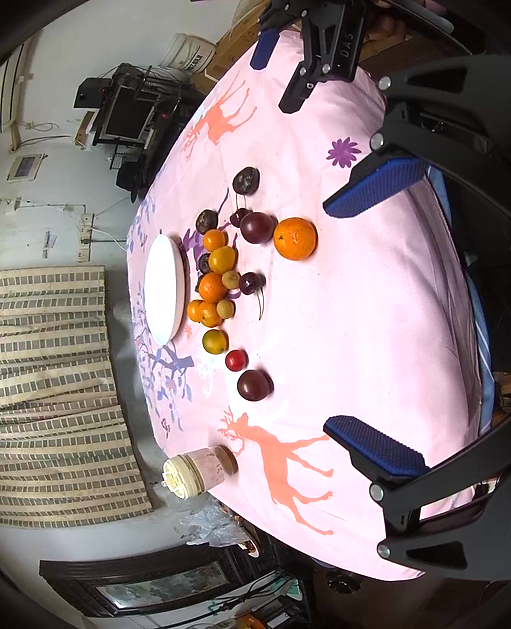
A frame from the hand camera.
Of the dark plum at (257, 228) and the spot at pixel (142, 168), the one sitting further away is the spot at pixel (142, 168).
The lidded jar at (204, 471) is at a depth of 13.4 in.
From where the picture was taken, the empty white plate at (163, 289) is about 22.9 in away.
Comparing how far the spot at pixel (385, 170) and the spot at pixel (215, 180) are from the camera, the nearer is the spot at pixel (385, 170).
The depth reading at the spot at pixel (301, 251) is 8.8 in.
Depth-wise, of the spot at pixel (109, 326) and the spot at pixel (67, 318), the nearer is the spot at pixel (67, 318).
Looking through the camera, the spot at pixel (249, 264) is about 12.4 in away.
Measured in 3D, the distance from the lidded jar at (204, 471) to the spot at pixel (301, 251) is 14.4 in.
